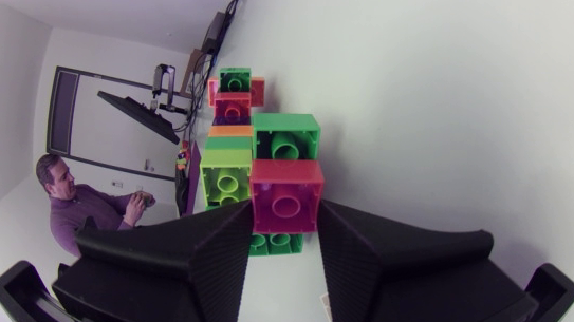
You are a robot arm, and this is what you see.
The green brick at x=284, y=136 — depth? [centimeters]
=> Approximately 12.6 centimeters.
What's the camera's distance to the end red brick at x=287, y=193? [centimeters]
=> Approximately 10.5 centimeters.
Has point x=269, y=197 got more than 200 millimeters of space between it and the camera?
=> No.
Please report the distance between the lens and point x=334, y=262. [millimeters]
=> Approximately 82 millimeters.
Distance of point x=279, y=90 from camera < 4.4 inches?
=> No.
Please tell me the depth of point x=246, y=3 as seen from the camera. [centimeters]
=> Approximately 55.6 centimeters.
